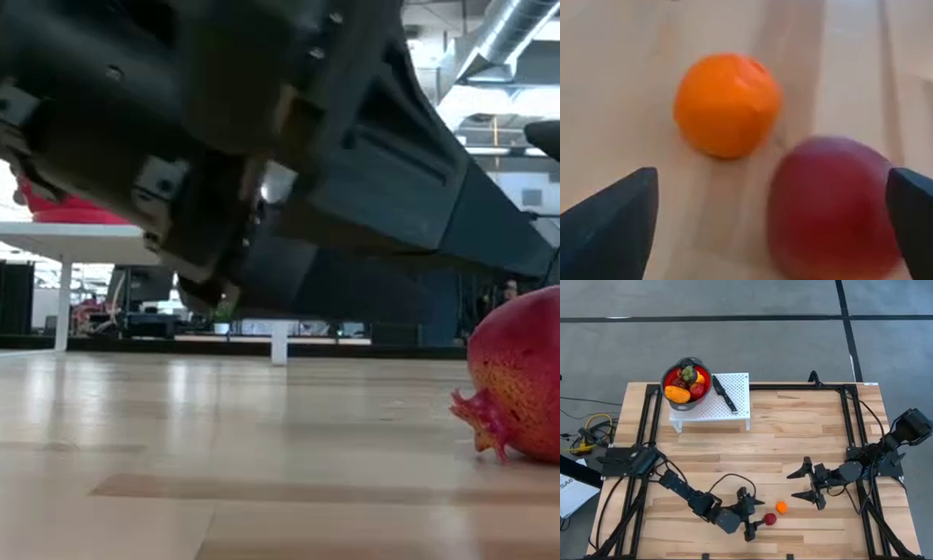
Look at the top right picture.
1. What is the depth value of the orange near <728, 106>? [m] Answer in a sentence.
The distance from the camera to the orange near <728, 106> is 0.157 metres.
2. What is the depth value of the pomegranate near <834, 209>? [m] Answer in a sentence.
The distance from the camera to the pomegranate near <834, 209> is 0.119 metres.
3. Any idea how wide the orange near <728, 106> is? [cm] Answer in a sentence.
The width of the orange near <728, 106> is 4.0 centimetres.
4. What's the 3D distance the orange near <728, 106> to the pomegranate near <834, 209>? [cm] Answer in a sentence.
A straight line from the orange near <728, 106> to the pomegranate near <834, 209> would be 5.8 centimetres long.
